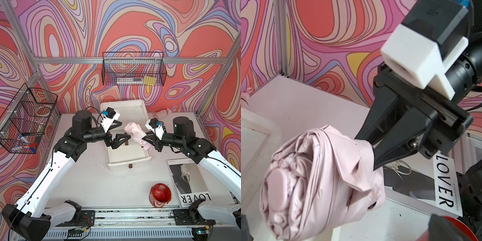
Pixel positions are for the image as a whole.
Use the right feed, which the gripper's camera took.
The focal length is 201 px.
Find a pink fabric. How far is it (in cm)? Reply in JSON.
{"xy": [313, 183], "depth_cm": 13.0}
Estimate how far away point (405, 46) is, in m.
0.132
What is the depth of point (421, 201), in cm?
48.2
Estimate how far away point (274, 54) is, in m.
0.857
